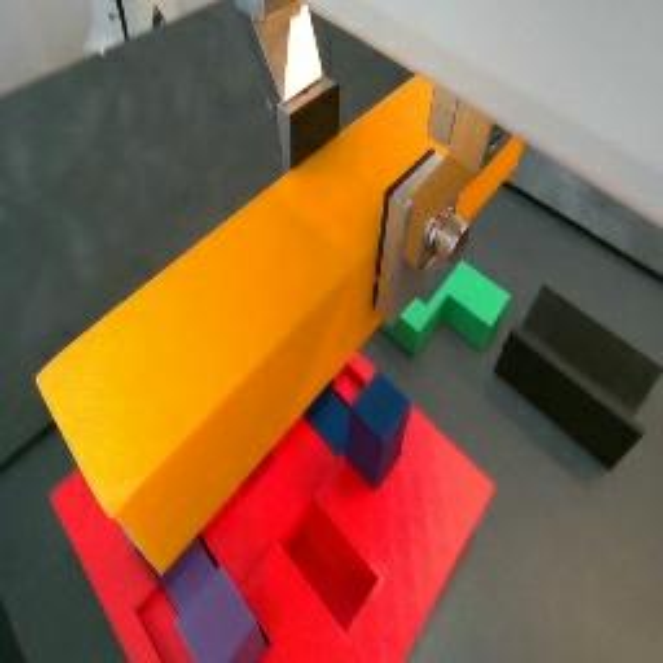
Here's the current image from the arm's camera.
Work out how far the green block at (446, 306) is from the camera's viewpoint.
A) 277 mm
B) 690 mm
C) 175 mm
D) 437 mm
D
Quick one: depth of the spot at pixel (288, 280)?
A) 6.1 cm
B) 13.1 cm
B
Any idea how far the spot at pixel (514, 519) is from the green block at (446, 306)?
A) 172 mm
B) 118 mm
A
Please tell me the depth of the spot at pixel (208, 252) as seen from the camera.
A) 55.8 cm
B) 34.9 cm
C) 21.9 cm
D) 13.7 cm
D
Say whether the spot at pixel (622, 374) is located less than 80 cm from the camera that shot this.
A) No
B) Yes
B
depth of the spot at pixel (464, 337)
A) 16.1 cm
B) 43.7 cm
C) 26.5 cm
B
